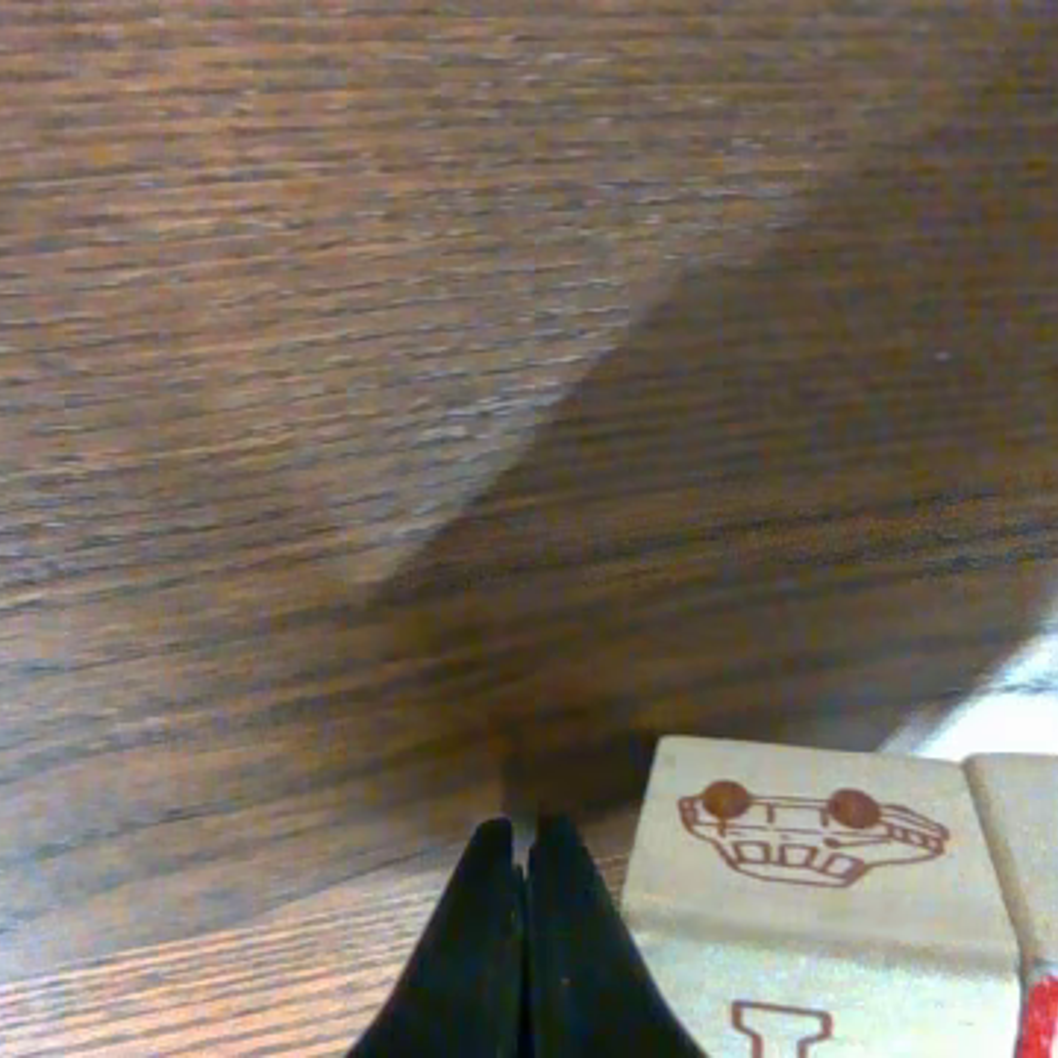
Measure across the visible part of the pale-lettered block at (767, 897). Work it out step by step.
True span: about 3.1 cm
Endpoints: (624, 897), (1000, 897)
Span in pixels = 1000 - 624 = 376 px
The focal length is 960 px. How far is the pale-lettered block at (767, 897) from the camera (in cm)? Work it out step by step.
Distance from the camera = focal length * true span / span in pixels = 960 * 3.1 / 376 = 7.9 cm
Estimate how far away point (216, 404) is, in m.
0.084
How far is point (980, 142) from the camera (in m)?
0.098
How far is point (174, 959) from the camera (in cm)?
9.7
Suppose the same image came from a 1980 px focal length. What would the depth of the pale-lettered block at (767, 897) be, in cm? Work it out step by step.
Distance from the camera = focal length * true span / span in pixels = 1980 * 3.1 / 376 = 16.3 cm
